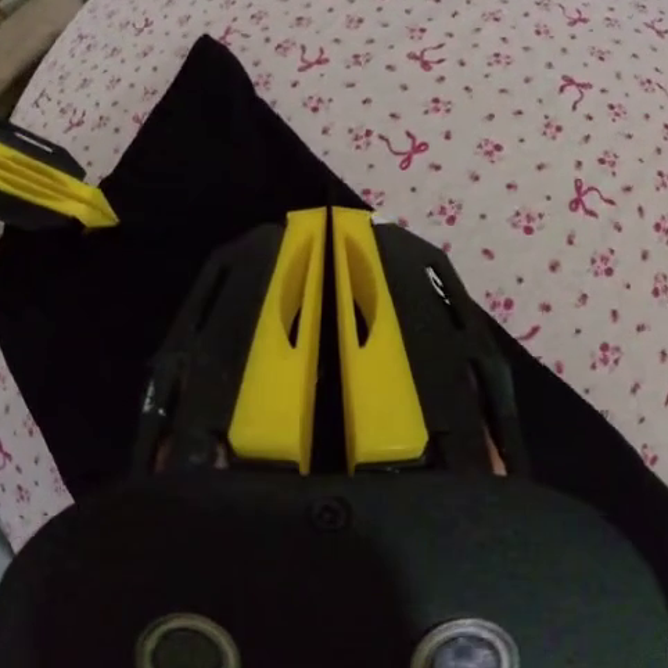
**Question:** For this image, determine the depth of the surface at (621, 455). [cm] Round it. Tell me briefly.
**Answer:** 16 cm, roughly.

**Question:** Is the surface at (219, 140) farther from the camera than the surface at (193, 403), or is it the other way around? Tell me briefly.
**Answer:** The surface at (219, 140) is further.

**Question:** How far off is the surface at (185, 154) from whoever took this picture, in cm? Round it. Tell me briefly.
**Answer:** Approximately 21 cm.

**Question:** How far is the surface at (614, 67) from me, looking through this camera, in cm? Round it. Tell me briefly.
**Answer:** Its depth is about 19 cm.

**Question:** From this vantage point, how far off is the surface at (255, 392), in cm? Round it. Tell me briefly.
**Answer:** About 7 cm from the camera.

